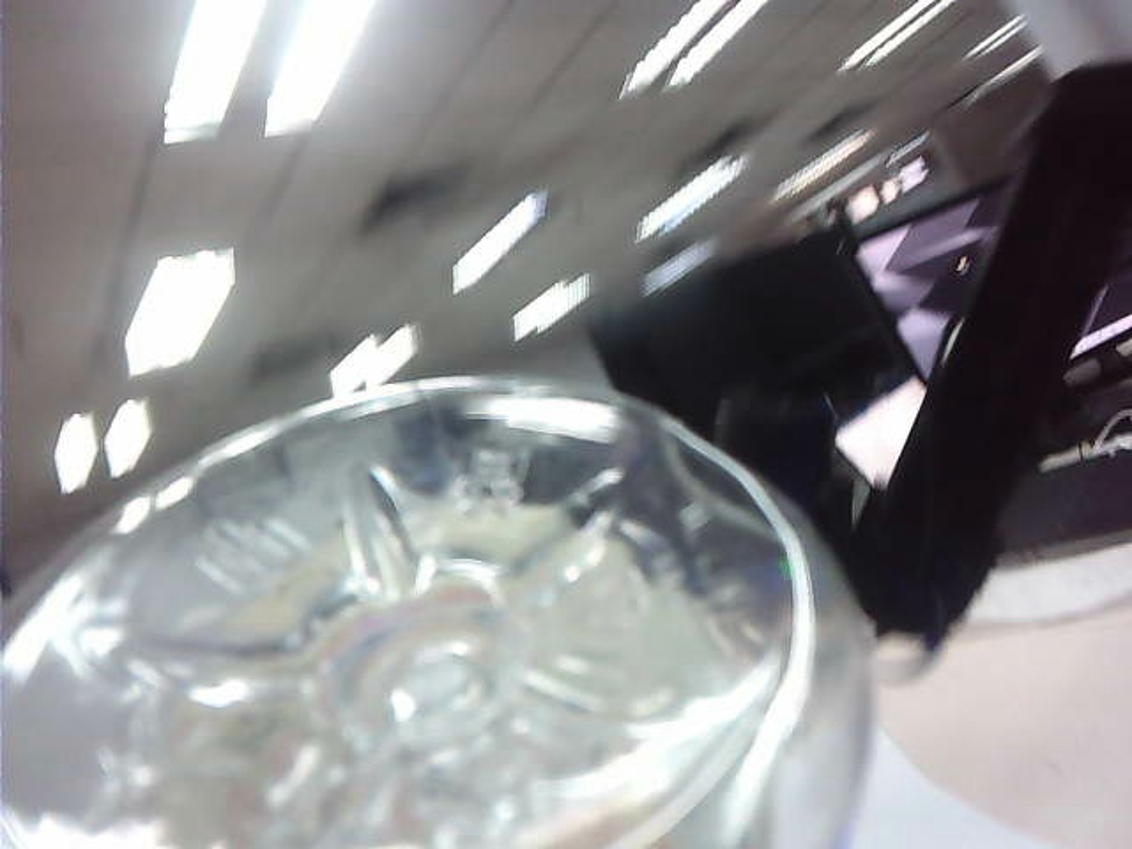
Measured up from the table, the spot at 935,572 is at 24 cm.
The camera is 38 cm above the table.
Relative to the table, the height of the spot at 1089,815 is 0 cm.
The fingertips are 35 cm off the table.
